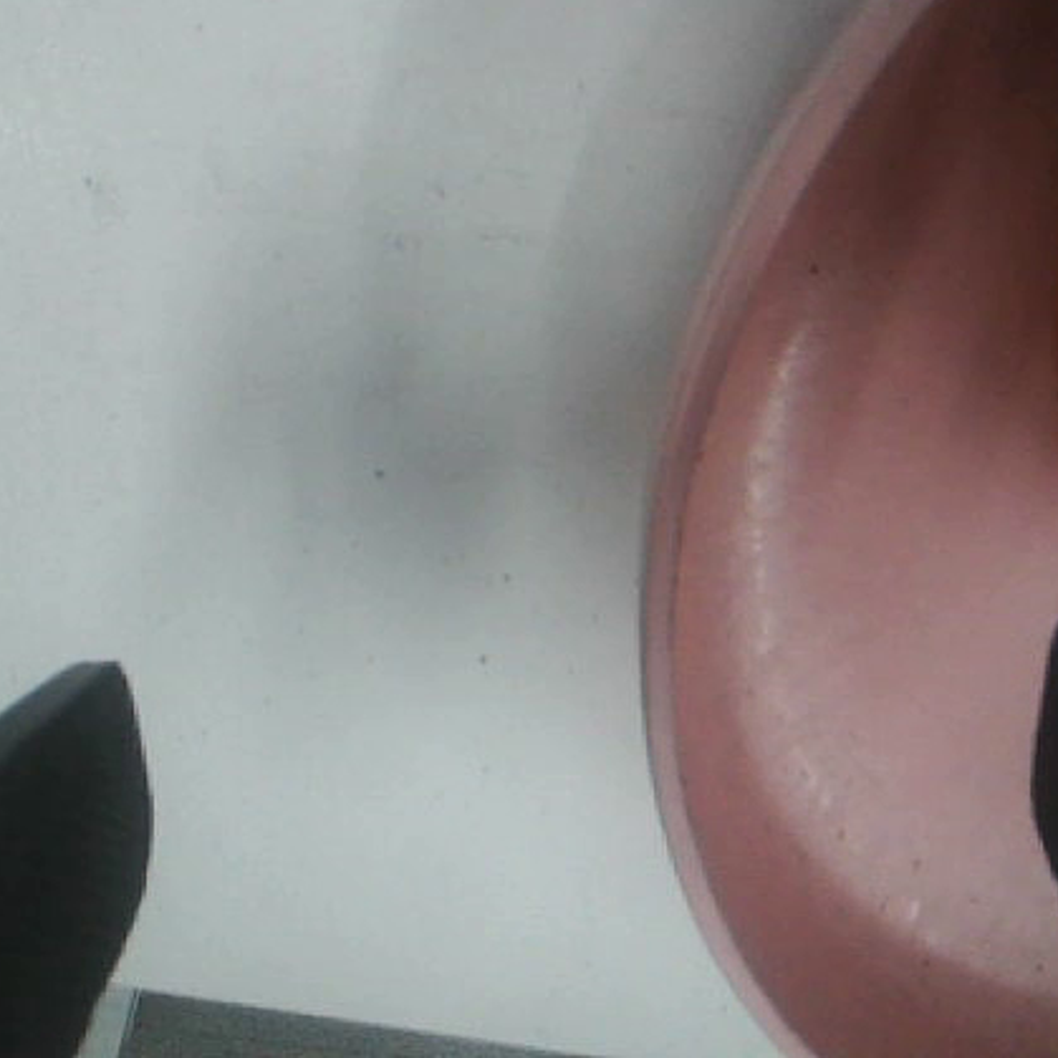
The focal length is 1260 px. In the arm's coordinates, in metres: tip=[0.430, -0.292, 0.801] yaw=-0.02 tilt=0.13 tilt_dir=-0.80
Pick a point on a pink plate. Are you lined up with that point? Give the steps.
Pink plate: at (882, 516)
Spot straight below the gripper: (533, 520)
Gap right in the image ≈ 0.045 m
Gap up in the image ≈ -0.002 m
Image right, in the arm's axes = (cos(yaw), sin(yaw)) = (cos(-0.02), sin(-0.02)) = (1.000, -0.020)
Image up, in the arm's axes = (-sin(yaw), cos(yaw)) = (0.020, 1.000)
Move = gap right × image right + gap up × image up = 0.045 × (1.000, -0.020) + (-0.002) × (0.020, 1.000) = (0.045, -0.003) m
Target = tip + move = (0.430, -0.292) + (0.045, -0.003) = (0.475, -0.295) m
Distance to move = √(0.045² + (-0.003)²) = 0.045 m
Lined up (within 0.02 m)? 0.045 ≥ 0.02, so no
